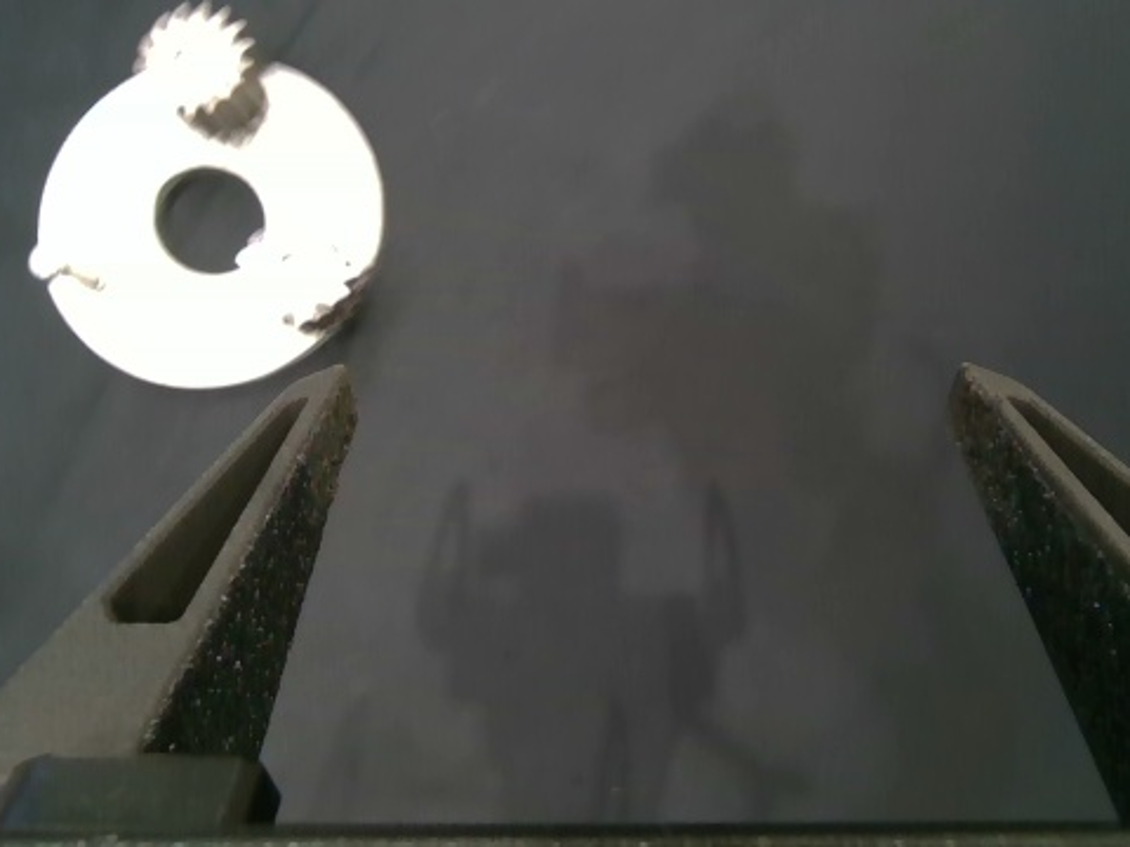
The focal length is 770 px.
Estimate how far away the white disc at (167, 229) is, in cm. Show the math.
Real size ~ 14.1 cm
Endpoints: (39, 237), (382, 218)
Size in pixels = sqrt((382 - 39)**2 + (237 - 218)**2) = 344 px
Distance = focal length * real size / size in pixels = 770 * 14.1 / 344 = 31.6 cm
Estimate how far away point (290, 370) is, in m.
0.317
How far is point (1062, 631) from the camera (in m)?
0.094
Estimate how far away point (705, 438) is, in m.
0.319
